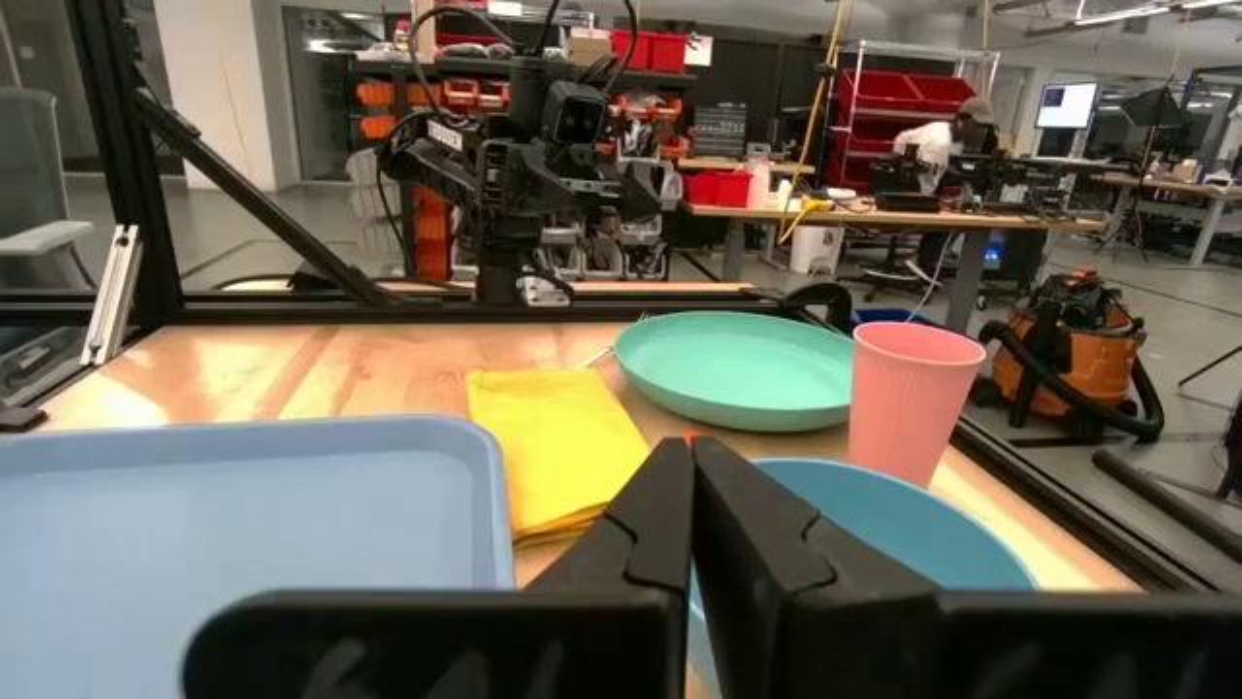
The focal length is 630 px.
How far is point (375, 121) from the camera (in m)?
2.415
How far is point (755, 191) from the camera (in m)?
2.344
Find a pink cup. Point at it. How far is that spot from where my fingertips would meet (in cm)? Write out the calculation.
Where the fingertips would meet: at (685, 458), depth: about 10.9 cm
Pink cup: at (889, 406), depth: about 40.1 cm
Forward = object depth - fingertip depth = 40.1 - 10.9 = 29.2 cm
Right of the fingertips: about 15.9 cm
Down from the fingertips: about 1.7 cm
Straight-line distance = sqrt(forward^2 + right^2 + down^2) = sqrt(29.2^2 + 15.9^2 + 1.7^2) = 33.3 cm
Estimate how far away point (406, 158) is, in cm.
82.0
